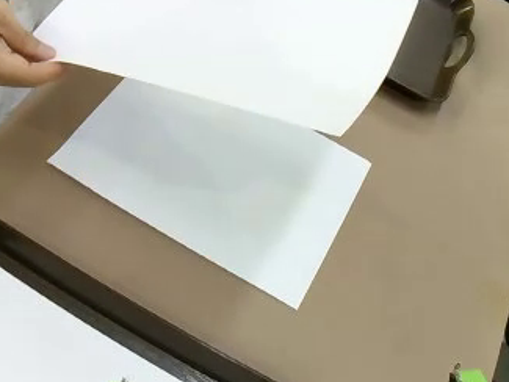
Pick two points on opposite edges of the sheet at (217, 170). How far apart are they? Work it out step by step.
True size ≈ 29.7 cm
Edges: (100, 103), (334, 236)
Apparent size = √((334 - 100)² + (236 - 103)²) = 269 px
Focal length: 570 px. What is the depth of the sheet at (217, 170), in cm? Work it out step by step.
Distance from the camera = focal length × true size / apparent size = 570 × 29.7 / 269 = 62.9 cm
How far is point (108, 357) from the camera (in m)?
0.479
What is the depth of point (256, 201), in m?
0.596
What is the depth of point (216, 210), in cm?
58.0
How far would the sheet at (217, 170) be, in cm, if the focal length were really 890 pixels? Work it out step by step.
Distance from the camera = focal length × true size / apparent size = 890 × 29.7 / 269 = 98.3 cm
